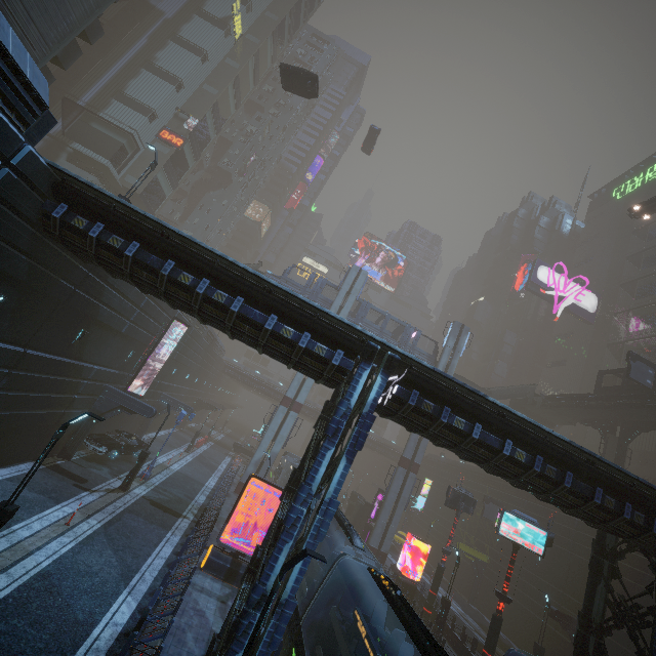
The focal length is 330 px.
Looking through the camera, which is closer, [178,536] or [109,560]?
[109,560]

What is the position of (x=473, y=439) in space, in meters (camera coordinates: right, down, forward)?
(5.31, 4.07, 12.00)

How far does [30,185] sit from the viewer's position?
1061cm

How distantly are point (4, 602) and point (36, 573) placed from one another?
1616 mm

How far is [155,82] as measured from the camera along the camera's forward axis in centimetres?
4191

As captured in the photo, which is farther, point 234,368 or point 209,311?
point 234,368

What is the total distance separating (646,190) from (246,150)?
76259 mm

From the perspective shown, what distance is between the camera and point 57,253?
12812mm

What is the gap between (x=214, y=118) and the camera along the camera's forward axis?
4881 centimetres

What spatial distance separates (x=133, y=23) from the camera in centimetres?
4334

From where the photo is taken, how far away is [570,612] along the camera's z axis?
26.2m

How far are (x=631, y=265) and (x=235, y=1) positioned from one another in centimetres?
7595

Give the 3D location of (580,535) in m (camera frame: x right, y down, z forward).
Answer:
(21.83, 17.94, 28.34)

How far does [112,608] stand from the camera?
11.4 m

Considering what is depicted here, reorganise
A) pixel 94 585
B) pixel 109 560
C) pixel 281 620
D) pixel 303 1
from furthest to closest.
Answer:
pixel 303 1 → pixel 109 560 → pixel 94 585 → pixel 281 620

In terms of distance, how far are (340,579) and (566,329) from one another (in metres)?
69.6

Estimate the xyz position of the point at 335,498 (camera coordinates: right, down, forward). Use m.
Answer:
(0.25, 5.57, 10.70)

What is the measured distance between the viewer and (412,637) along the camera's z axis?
811 cm

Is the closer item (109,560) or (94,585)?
(94,585)

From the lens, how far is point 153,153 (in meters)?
42.9

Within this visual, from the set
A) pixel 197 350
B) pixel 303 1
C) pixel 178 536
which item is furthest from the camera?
pixel 303 1

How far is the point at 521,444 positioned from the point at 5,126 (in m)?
19.3

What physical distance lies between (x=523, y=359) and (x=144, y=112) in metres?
80.3
